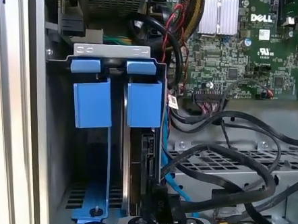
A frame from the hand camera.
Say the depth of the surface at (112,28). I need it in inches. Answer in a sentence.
From the viewpoint of this photo, the surface at (112,28) is 11.3 inches away.
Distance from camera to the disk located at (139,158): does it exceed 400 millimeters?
no
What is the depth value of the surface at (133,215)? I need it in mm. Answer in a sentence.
The camera is separated from the surface at (133,215) by 171 millimeters.
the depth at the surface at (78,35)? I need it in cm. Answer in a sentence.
Seen from the camera, the surface at (78,35) lies at a depth of 17.3 centimeters.
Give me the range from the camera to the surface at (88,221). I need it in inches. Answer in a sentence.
Relative to the camera, the surface at (88,221) sits at a depth of 7.2 inches.
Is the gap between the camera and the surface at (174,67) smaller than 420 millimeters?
yes
